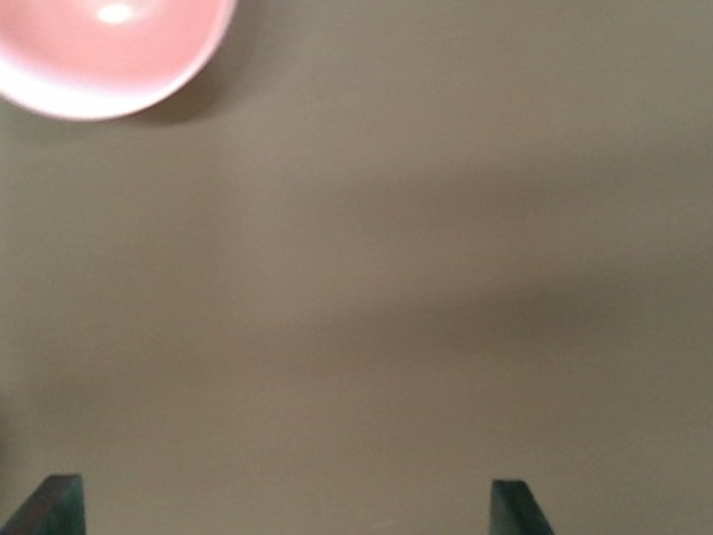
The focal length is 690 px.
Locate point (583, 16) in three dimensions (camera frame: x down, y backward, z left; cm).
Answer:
(-13.5, -36.8, -12.2)

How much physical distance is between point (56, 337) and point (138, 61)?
0.532 ft

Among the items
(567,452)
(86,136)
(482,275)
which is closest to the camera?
(86,136)

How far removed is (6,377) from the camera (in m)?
0.391

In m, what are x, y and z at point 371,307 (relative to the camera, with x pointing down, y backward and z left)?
(0.023, -0.395, -0.008)

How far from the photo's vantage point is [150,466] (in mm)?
408

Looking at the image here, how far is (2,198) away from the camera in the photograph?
369 mm

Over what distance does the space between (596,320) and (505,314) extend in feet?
0.177

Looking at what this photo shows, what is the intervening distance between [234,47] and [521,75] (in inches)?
6.10

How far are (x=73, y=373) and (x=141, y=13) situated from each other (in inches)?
8.02

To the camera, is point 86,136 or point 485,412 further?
point 485,412

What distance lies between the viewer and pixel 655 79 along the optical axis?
1.239ft

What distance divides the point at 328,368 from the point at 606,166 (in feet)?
0.636

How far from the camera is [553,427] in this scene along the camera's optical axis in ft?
1.368

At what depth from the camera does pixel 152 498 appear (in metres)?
0.412

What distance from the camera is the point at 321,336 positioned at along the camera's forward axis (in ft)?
1.302

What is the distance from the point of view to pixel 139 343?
1.284ft

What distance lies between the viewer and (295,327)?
1.295 ft

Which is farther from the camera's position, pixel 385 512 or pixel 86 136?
pixel 385 512

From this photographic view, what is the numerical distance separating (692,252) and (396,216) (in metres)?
0.173

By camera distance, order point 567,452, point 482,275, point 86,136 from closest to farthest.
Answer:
point 86,136
point 482,275
point 567,452

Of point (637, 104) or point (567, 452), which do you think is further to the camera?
point (567, 452)

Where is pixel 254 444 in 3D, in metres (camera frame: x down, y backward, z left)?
(0.105, -0.409, 0.061)
